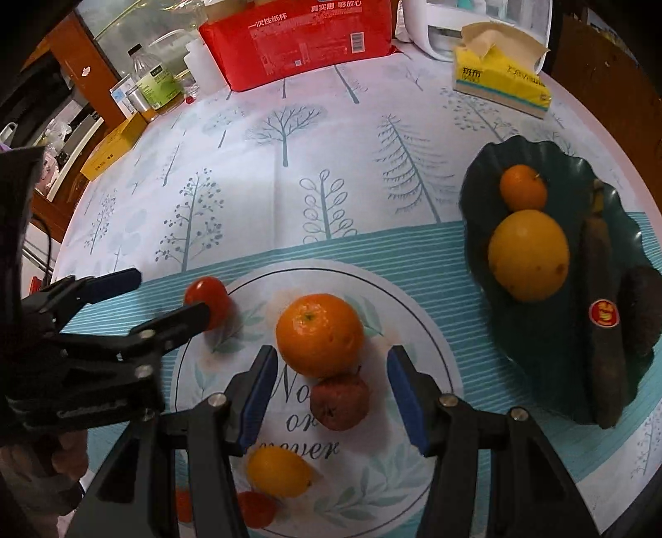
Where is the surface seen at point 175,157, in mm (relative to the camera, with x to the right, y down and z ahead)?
(-216, -175, 267)

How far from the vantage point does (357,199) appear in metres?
0.18

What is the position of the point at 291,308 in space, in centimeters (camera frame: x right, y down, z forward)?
(-2.1, 1.3, 12.8)

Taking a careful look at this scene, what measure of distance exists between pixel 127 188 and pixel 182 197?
171 mm

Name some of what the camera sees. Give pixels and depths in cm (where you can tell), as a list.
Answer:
- dark green dish (571,178)
- white floral plate (418,331): 14.3 cm
- small yellow fruit (280,473): 10.3 cm
- yellow citrus (528,255): 10.0 cm
- mandarin (320,334): 11.7 cm
- blackened banana (602,315)

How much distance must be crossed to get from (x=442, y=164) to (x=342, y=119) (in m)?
0.12

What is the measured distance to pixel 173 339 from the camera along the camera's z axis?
4.05 inches

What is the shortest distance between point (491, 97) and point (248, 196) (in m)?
0.32

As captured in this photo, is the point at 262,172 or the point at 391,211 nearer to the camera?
the point at 391,211

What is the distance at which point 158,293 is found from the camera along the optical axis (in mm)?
187

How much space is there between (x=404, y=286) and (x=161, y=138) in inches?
17.80

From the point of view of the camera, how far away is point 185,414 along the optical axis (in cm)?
6.6

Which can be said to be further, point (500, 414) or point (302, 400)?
point (302, 400)

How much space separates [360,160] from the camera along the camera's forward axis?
0.20 metres

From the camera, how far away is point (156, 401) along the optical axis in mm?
72

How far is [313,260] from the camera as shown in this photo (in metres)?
0.17

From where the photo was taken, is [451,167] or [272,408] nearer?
[272,408]

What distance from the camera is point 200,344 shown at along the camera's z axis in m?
0.16
